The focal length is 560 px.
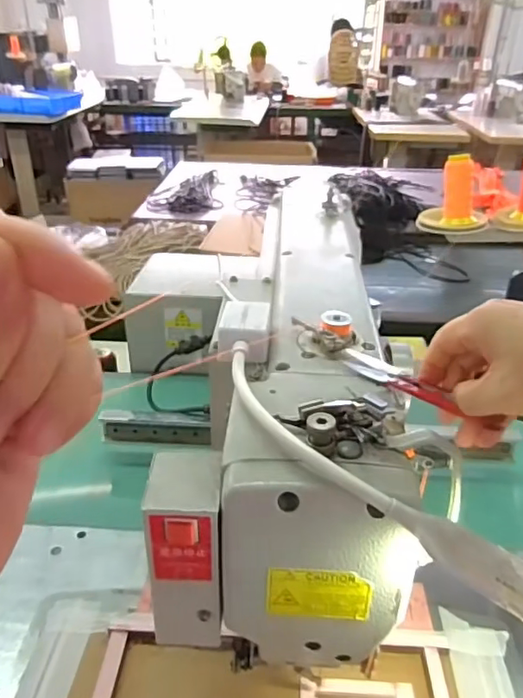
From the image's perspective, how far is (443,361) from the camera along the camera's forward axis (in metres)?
0.374

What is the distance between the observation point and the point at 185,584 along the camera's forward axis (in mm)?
335

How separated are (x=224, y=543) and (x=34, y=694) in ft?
0.872

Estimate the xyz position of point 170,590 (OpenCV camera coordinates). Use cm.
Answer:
(-5.5, 14.7, 33.8)

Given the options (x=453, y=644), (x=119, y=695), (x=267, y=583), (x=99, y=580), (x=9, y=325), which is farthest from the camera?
(x=99, y=580)

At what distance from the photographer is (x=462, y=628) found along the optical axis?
0.499 meters

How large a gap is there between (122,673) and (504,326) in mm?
399

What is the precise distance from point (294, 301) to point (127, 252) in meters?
0.867

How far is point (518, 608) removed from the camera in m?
0.284

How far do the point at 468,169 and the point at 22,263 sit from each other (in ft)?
3.115

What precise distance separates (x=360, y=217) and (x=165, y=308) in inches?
35.17

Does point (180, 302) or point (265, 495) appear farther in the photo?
point (180, 302)

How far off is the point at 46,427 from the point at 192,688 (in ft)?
1.262

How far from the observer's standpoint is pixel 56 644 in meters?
0.479

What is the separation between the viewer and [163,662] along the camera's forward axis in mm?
462

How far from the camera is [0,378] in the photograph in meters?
0.143

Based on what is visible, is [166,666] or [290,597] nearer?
[290,597]

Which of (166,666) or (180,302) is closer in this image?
(166,666)

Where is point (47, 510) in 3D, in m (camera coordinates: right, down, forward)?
(-0.243, 0.185, 0.635)

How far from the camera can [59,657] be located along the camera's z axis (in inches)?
18.51

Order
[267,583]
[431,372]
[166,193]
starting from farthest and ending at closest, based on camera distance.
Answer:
[166,193] > [431,372] > [267,583]

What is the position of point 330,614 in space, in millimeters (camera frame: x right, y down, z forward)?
(41, 158, 327)

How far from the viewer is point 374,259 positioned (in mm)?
1500
